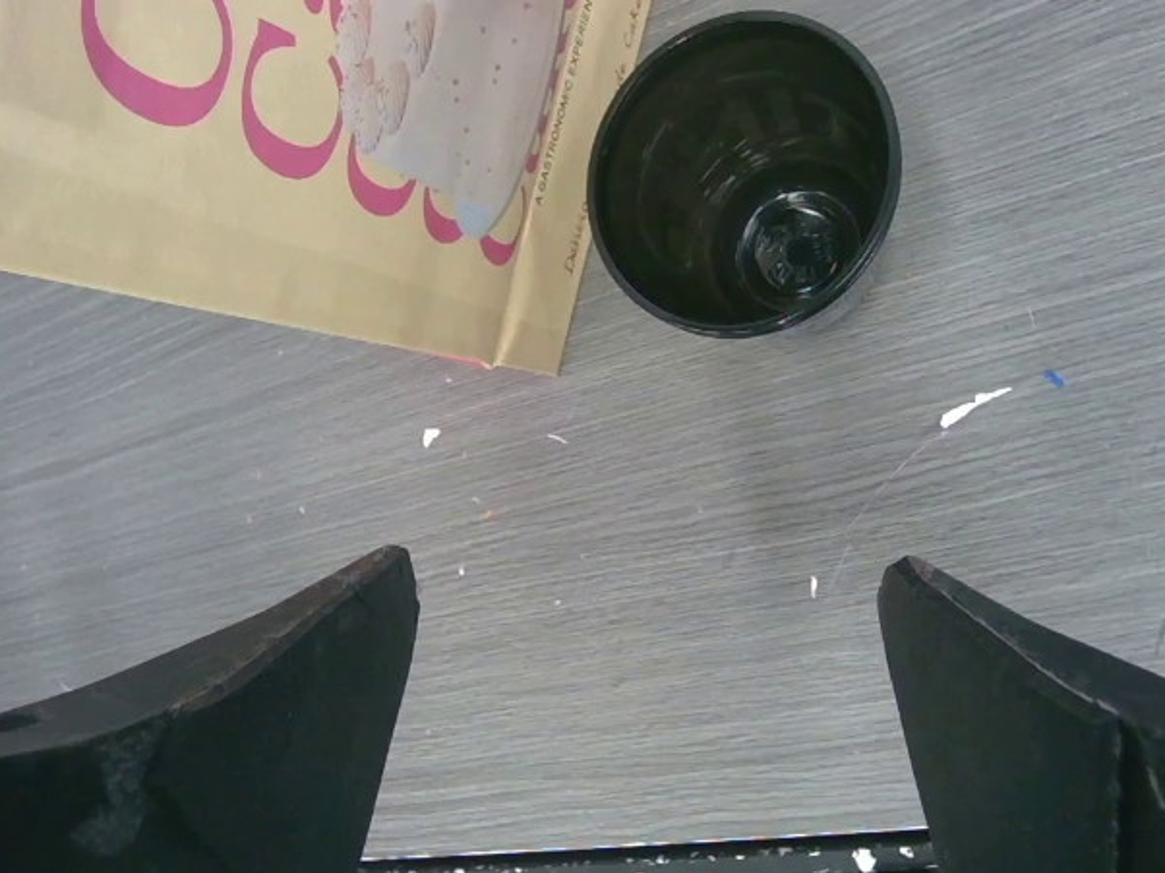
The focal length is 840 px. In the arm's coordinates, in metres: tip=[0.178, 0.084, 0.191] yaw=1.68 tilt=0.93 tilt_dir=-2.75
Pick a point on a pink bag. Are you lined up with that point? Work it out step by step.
Pink bag: pixel (221, 184)
Going straight down, the gripper lands at: (825, 523)
Error right in the picture ≈ -0.094 m
Error up in the picture ≈ 0.081 m
Picture right, in the arm's axes = (cos(yaw), sin(yaw)) = (cos(1.68), sin(1.68)) = (-0.109, 0.994)
Picture up, in the arm's axes = (-sin(yaw), cos(yaw)) = (-0.994, -0.109)
Move = error right · picture right + error up · picture up = -0.094 · (-0.109, 0.994) + 0.081 · (-0.994, -0.109) = (-0.070, -0.102) m
New position = tip + move = (0.178, 0.084) + (-0.070, -0.102) = (0.108, -0.018) m
Length of the move = √((-0.070)² + (-0.102)²) = 0.124 m
Lined up (within 0.02 m)? 0.124 ≥ 0.02, so no
